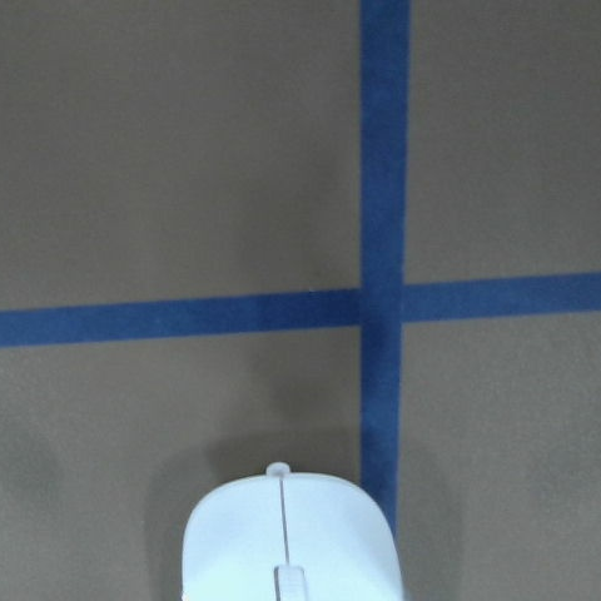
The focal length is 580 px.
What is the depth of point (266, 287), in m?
0.148
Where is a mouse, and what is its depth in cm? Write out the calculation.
Position in the image: (281, 535)
Endpoints: (184, 531), (391, 531)
Span in pixels = 391 - 184 = 207 px
Actual span ≈ 5.4 cm
Depth = focal length * actual span / span in pixels = 580 * 5.4 / 207 = 15.1 cm
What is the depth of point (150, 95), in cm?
13.4
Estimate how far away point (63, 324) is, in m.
0.152
